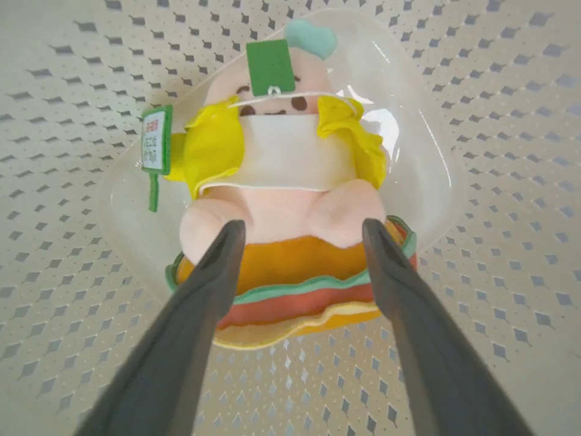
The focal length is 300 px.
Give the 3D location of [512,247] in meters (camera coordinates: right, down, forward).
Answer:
(0.128, 0.017, 0.161)

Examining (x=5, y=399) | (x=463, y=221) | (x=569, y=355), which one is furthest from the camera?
(x=463, y=221)

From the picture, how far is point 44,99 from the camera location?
0.435ft

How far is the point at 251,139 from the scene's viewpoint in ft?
0.499

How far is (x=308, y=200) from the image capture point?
0.153 metres

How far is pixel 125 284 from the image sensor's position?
0.227 m

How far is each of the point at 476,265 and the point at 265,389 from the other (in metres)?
0.170

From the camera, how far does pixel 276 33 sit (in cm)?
17.9

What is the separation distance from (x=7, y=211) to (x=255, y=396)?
0.190 meters

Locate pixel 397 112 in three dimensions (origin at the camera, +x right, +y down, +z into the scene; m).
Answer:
(0.076, -0.075, 0.204)

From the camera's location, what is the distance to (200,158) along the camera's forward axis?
0.159m

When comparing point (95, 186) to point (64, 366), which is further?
point (95, 186)

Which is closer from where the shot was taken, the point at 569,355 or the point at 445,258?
the point at 569,355

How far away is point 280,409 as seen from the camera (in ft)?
0.656

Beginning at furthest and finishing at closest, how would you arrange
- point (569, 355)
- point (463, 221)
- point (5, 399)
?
point (463, 221) > point (5, 399) > point (569, 355)

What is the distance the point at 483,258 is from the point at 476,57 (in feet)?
0.385

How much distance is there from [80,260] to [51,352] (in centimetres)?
5.9

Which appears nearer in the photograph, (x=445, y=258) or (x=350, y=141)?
(x=350, y=141)

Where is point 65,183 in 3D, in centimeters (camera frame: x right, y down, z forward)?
(-14.4, -2.2, 19.3)

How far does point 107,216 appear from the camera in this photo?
0.756ft

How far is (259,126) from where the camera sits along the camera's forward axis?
152mm

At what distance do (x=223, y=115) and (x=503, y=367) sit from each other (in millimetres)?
187

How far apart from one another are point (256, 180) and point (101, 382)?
15.6 cm
